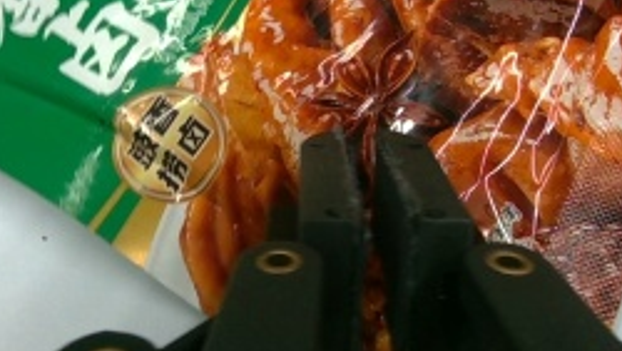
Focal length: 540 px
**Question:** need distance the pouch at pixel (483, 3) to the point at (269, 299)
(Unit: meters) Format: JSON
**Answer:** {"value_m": 0.090}

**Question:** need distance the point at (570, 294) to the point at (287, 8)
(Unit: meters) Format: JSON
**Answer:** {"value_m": 0.089}

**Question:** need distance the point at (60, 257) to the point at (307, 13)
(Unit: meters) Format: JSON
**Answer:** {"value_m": 0.078}

